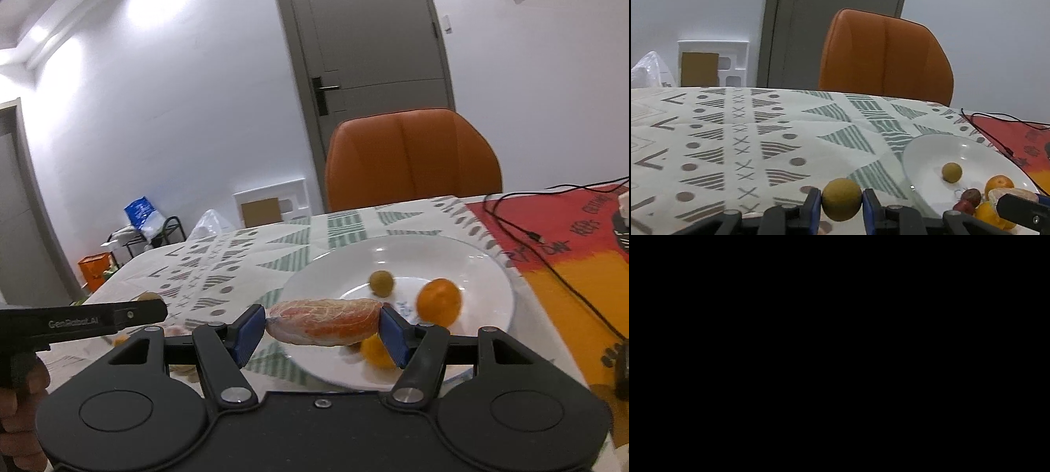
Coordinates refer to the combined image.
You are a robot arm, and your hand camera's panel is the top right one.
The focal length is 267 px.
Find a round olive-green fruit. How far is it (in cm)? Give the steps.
Position in the image: (841, 203)
Edge pixels: (841, 178), (841, 221)
Apparent span = 221 − 178 = 43 px
Real span ≈ 2.4 cm
Depth = focal length × real span / apparent span = 267 × 2.4 / 43 = 14.9 cm
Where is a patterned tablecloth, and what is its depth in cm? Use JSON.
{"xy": [710, 151], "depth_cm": 28.4}
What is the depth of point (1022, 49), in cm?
82.0
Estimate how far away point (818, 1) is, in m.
1.478
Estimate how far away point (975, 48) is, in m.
1.069
